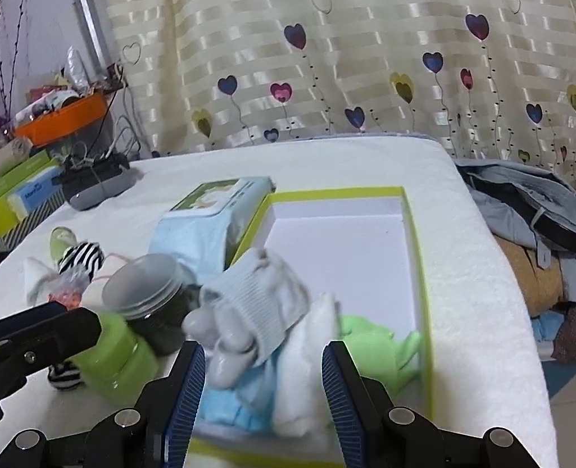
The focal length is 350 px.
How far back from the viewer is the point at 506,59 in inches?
23.85

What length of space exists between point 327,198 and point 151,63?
581 millimetres

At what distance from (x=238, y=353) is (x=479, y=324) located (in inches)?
7.06

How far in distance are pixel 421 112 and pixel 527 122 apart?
277 millimetres

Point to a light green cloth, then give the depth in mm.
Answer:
(374,342), 212 mm

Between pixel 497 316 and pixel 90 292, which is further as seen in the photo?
pixel 90 292

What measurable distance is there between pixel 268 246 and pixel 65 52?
3.229 feet

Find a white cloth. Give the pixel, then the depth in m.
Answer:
[307, 381], 0.173 m

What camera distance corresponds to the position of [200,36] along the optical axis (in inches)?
26.66

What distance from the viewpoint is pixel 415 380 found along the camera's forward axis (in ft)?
0.644

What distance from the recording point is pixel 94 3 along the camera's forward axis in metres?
0.769

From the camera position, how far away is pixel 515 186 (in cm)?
55.3

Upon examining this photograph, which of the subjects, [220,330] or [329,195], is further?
[329,195]

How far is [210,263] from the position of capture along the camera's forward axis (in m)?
0.286

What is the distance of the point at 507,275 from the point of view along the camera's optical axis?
26.1 centimetres

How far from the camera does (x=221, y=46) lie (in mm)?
694

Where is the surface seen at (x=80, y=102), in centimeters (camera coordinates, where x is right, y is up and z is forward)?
(-56.6, 38.3, 79.1)

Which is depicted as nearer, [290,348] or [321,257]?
[290,348]

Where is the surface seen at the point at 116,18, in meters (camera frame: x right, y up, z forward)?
(-0.377, 0.507, 0.610)
